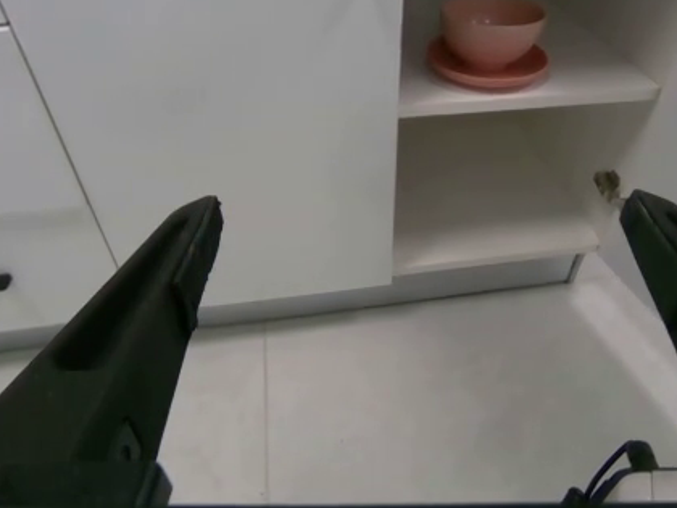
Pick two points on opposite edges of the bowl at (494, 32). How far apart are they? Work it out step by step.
True size ≈ 12.3 cm
Opposite edges: (444, 32), (540, 32)
Size in the image = 540 - 444 = 96 px
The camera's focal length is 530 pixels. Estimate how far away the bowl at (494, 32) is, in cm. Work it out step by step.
Distance = focal length × true size / size in the image = 530 × 12.3 / 96 = 67.9 cm
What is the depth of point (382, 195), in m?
0.689
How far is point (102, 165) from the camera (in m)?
0.601
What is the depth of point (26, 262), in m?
0.668
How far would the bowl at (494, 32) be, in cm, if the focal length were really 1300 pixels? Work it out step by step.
Distance = focal length × true size / size in the image = 1300 × 12.3 / 96 = 166.6 cm
